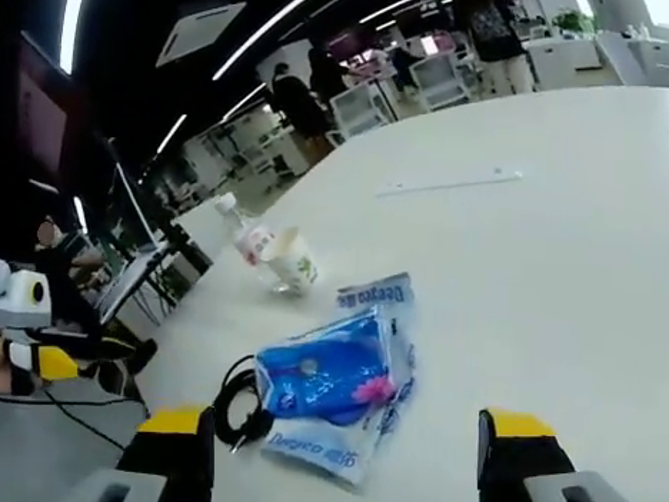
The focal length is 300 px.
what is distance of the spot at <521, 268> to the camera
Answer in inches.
10.6 inches
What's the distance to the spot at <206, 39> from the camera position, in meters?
2.747 meters
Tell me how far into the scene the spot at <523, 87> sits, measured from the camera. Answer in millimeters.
2011 millimeters
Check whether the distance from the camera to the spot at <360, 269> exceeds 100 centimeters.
No
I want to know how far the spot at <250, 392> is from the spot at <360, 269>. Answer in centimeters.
22.1 centimeters
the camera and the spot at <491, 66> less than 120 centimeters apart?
No
